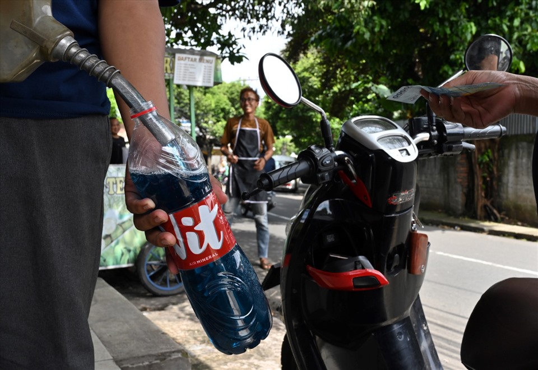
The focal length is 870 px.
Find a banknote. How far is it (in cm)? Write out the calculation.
Location: (449, 91)
Edge pixels: (386, 98), (502, 84)
Apparent span = sqrt((502 - 386)**2 + (98 - 84)**2) = 117 px
Actual span ~ 14.4 cm
Depth = focal length * actual span / apparent span = 870 * 14.4 / 117 = 107.1 cm
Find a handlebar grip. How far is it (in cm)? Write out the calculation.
Location: (284, 174)
Edge pixels: (256, 185), (312, 163)
Apparent span = sqrt((312 - 256)**2 + (185 - 163)**2) = 60 px
Actual span ~ 9.4 cm
Depth = focal length * actual span / apparent span = 870 * 9.4 / 60 = 136.3 cm
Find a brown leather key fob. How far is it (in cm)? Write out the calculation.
Location: (417, 253)
Edge pixels: (417, 274), (418, 232)
Apparent span = sqrt((418 - 417)**2 + (274 - 232)**2) = 42 px
Actual span ~ 6.7 cm
Depth = focal length * actual span / apparent span = 870 * 6.7 / 42 = 138.8 cm
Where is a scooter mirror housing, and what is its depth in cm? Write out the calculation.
Location: (279, 81)
Edge pixels: (263, 55), (295, 105)
Apparent span = sqrt((295 - 263)**2 + (105 - 55)**2) = 59 px
Actual span ~ 9.9 cm
Depth = focal length * actual span / apparent span = 870 * 9.9 / 59 = 146.0 cm
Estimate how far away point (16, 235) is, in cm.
103.1
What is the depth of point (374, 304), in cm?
136.0
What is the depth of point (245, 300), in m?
1.153
